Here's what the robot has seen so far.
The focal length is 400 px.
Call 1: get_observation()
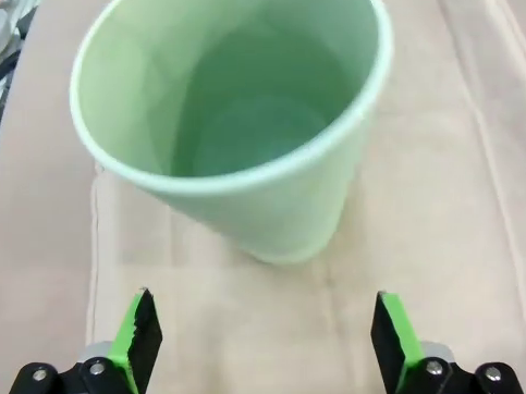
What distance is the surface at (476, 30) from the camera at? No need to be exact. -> 255 millimeters
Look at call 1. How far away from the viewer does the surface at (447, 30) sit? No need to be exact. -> 263 millimeters
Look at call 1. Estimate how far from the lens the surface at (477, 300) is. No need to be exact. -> 204 millimeters
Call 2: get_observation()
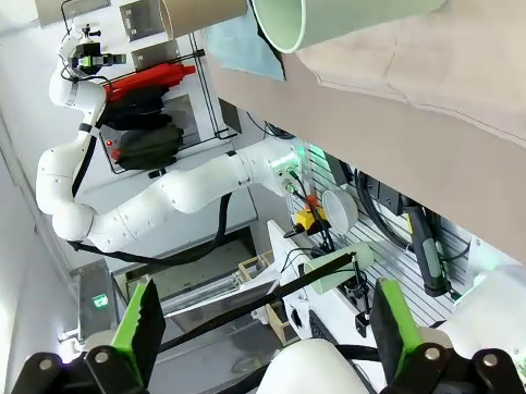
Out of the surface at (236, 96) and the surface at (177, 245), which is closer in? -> the surface at (236, 96)
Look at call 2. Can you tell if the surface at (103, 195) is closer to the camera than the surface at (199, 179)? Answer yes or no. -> no
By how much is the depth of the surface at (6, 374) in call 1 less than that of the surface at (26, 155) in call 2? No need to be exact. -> 3389 millimeters
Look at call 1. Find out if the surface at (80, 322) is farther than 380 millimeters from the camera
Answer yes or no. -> no
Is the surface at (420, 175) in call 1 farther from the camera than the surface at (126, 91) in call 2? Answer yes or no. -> no
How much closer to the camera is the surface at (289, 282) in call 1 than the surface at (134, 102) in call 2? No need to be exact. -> 3731 millimeters
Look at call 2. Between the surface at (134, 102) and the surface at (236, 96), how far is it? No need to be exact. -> 3300 millimeters
